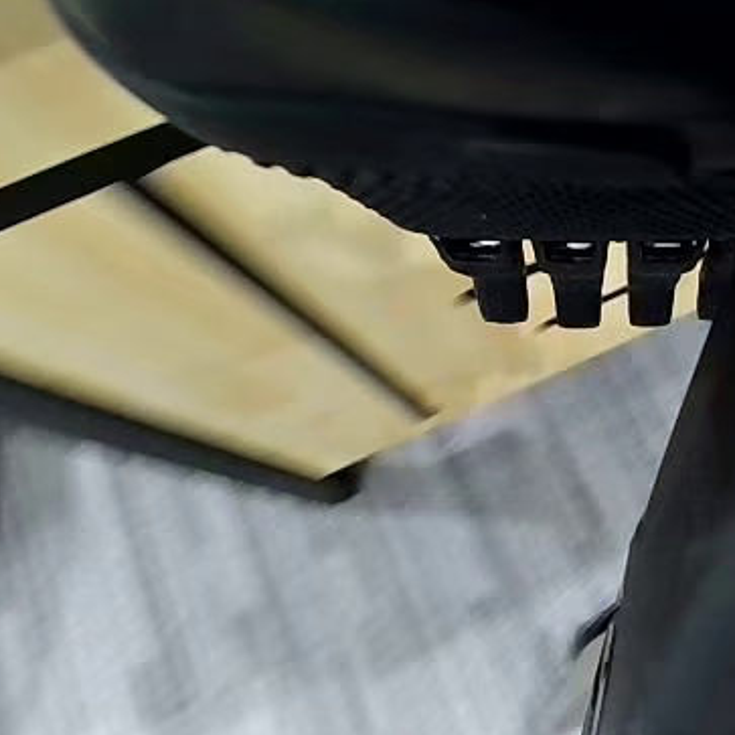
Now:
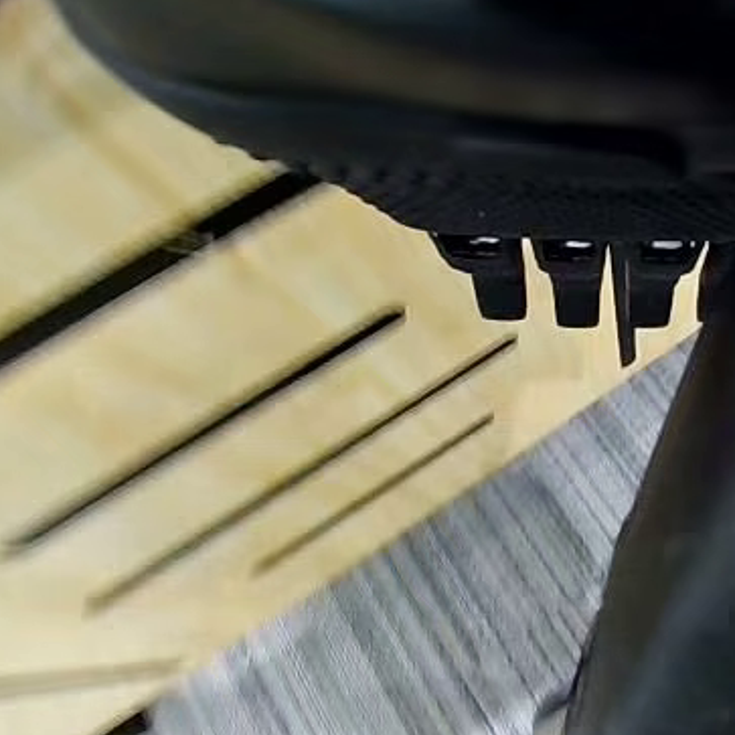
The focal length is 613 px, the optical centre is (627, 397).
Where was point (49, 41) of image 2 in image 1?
out of view
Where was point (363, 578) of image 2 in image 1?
[551, 393]
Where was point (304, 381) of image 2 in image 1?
out of view
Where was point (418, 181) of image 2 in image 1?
on the gripper
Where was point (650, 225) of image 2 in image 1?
on the gripper
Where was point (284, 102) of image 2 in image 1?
on the gripper
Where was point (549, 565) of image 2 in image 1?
hidden
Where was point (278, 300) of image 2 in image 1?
out of view
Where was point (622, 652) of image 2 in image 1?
on the gripper
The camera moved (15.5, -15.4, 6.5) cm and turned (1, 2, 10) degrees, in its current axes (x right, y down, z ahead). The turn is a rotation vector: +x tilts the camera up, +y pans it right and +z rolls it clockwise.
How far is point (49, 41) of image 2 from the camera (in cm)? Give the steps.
Same point in image 1: out of view, so can't triangulate
Depth ≈ 11.5 cm
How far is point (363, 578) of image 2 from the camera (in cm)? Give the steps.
Same point in image 1: (551, 393)
Lens distortion: small
Corrected for the turn = (551, 393) rotated by (-1, -2, -10) degrees = (531, 419)
Disparity in x = 531 − 363 = 168 px
Pixels from centre = 531 − 627 = -96 px
Depth = (focal length × move right − pixels from centre × move ahead) ÷ disparity = (613 × 15.5 − (-96) × 6.5) ÷ 168 = (9501.5 − (-624)) ÷ 168 = 10125.5 ÷ 168 = 60.3 cm
